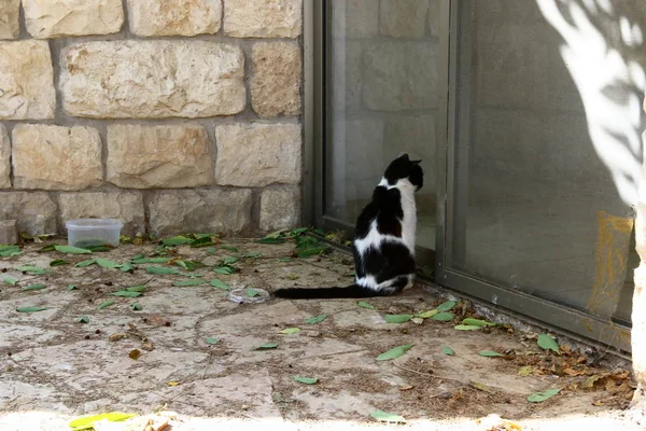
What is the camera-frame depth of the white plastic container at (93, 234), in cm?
495.7
